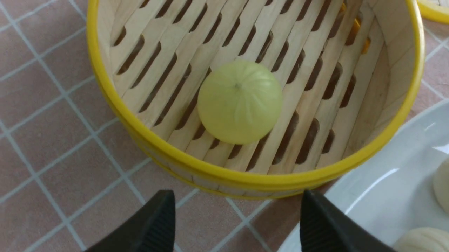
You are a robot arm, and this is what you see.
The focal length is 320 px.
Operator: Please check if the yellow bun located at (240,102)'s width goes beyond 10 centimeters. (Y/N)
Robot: N.
